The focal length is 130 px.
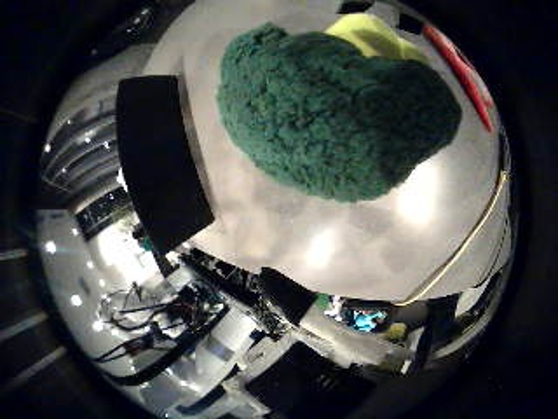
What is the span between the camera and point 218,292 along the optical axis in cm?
40.6

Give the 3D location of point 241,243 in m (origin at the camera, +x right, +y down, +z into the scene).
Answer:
(-0.076, 0.079, 0.270)

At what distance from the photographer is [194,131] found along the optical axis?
0.202 metres

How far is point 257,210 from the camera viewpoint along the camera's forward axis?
203 millimetres

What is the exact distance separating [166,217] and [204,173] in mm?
109

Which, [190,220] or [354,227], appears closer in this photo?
[354,227]

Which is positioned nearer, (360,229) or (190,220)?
(360,229)

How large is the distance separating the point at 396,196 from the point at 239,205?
0.216 meters

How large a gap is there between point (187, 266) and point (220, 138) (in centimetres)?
64.5

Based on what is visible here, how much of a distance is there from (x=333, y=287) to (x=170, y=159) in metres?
0.367

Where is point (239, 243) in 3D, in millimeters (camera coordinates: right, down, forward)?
(-81, 81, 274)

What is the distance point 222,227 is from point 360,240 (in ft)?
0.879

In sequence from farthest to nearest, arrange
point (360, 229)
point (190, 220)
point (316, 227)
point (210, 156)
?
point (190, 220)
point (210, 156)
point (316, 227)
point (360, 229)

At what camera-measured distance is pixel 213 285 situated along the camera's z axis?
1.294ft

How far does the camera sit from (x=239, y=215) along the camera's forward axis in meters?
0.231

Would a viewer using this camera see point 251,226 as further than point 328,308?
No

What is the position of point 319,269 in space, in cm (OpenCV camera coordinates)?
(6.8, 10.0, 19.0)

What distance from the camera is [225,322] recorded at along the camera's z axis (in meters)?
0.307

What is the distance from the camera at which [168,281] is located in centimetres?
49.8

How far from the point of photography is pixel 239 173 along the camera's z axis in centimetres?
18.9

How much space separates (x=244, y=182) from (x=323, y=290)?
0.232 meters

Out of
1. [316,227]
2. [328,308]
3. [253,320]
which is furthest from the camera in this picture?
[328,308]

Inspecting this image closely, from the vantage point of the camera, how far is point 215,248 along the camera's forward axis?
0.368 m
